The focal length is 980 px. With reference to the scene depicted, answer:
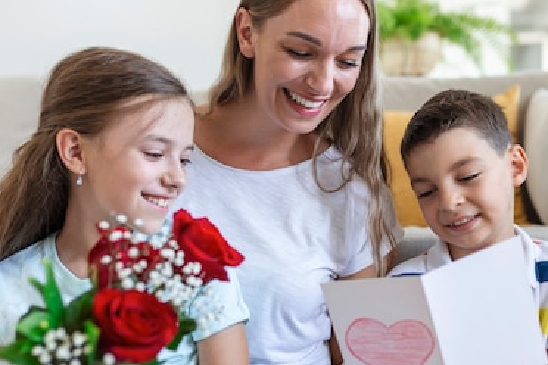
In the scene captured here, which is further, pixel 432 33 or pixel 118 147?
pixel 432 33

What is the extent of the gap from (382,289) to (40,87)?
200 centimetres

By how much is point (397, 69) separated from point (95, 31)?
3.68 feet

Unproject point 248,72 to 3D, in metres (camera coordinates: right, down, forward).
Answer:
(-0.04, -0.17, 1.55)

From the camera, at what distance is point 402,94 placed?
2.65 m

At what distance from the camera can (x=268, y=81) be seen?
1.42 metres

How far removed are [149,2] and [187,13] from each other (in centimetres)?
14

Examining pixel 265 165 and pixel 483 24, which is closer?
pixel 265 165

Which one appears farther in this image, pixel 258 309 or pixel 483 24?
pixel 483 24

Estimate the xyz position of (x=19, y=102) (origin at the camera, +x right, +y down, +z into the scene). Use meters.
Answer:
(-0.74, -0.23, 2.91)

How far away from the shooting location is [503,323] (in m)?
1.15

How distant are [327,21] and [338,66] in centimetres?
7

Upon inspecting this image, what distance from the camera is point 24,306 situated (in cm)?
126

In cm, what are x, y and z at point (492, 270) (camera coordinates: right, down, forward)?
(25, 10, 112)

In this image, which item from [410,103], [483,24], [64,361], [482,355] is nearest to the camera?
[64,361]

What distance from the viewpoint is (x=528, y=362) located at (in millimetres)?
1174

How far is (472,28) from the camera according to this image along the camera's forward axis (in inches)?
127

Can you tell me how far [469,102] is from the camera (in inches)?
56.8

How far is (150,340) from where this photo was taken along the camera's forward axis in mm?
842

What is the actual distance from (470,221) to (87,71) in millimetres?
560

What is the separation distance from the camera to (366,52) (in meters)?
1.51

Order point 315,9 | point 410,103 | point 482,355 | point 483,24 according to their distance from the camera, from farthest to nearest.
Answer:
point 483,24 > point 410,103 > point 315,9 > point 482,355

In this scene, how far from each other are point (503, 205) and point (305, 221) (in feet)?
0.96
